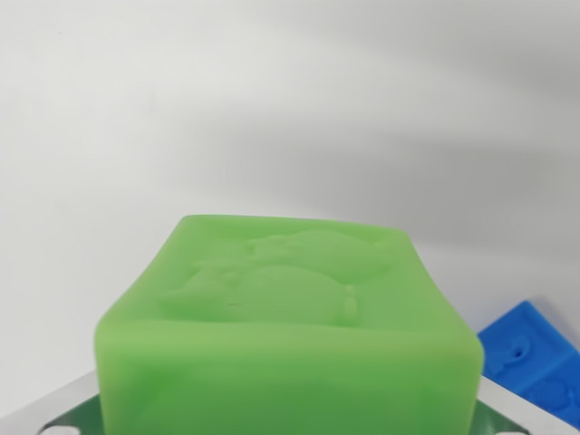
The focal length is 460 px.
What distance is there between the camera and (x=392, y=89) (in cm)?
23.4

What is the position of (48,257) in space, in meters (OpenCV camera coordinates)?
(-0.141, 0.022, 0.262)

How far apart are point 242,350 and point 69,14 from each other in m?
0.22

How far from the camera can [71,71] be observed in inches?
9.14

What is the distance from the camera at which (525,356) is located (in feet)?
0.78

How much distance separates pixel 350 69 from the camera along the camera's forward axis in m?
0.23

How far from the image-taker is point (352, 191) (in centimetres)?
25.0

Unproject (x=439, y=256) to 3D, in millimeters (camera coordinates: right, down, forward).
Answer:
(80, 21, 261)

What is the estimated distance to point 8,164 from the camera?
24.6 cm

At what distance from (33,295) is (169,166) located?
0.11m

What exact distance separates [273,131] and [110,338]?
0.595ft

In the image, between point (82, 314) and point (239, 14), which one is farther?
point (82, 314)

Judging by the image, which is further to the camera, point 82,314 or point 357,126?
point 82,314

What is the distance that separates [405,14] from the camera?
0.735ft

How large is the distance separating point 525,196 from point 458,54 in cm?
8.5

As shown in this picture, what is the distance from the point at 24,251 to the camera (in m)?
0.26

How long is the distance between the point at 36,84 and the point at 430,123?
202 mm

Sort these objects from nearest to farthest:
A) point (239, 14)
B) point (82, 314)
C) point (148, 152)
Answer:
point (239, 14)
point (148, 152)
point (82, 314)

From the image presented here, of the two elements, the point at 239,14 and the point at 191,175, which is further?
the point at 191,175

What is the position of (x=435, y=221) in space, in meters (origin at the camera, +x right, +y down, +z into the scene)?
(0.076, 0.001, 0.255)

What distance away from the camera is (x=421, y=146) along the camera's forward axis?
24.3cm

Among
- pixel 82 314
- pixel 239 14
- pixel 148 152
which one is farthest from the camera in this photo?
pixel 82 314

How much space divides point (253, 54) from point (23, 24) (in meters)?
0.11
